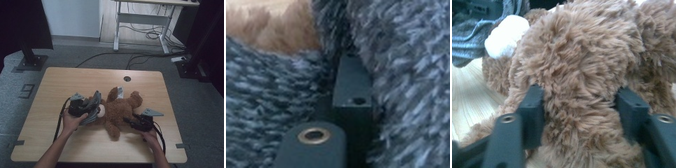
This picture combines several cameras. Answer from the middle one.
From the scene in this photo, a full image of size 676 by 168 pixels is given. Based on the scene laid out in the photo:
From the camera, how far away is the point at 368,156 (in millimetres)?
84

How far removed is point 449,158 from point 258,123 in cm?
6.2

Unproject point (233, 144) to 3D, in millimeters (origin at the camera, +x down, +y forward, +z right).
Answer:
(18, 114, -30)

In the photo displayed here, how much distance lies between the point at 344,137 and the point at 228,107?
0.052 meters

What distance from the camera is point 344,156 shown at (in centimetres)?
7.1

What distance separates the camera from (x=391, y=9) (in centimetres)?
9.0

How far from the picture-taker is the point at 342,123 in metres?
0.083

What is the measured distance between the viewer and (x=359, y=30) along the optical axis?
9.8 centimetres

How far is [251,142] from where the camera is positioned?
11.5 centimetres

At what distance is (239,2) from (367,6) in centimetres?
18.7

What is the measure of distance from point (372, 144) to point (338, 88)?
0.015m

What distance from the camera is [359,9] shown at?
0.322 ft

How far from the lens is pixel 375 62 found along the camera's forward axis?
0.092 m

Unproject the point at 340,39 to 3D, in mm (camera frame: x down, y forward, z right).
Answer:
(-14, 118, 1)

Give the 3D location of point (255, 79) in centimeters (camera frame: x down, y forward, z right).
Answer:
(-0.1, 11.9, -2.5)

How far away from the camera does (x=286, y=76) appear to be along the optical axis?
4.83 inches
